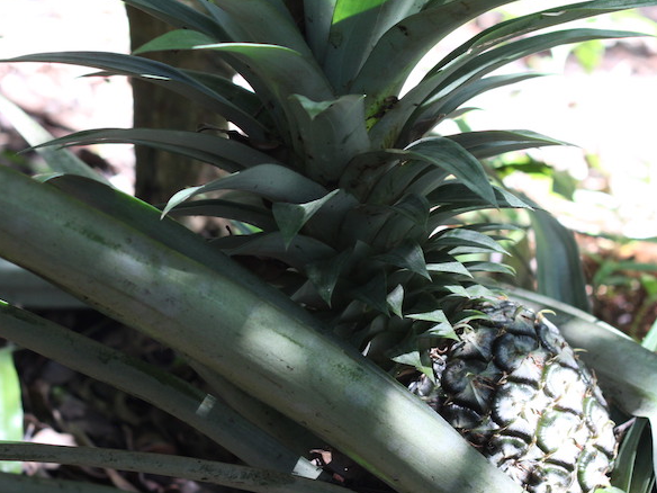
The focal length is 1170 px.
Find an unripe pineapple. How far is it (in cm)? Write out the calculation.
Location: (524, 404)
Edges: (462, 334), (599, 485)
Span in the image = sqrt((599 - 462)^2 + (485 - 334)^2) = 204 px
Actual span: about 10.6 cm
Depth = focal length * actual span / span in the image = 1170 * 10.6 / 204 = 60.8 cm
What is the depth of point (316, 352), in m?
0.55
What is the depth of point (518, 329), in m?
0.63
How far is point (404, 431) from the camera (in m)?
0.55
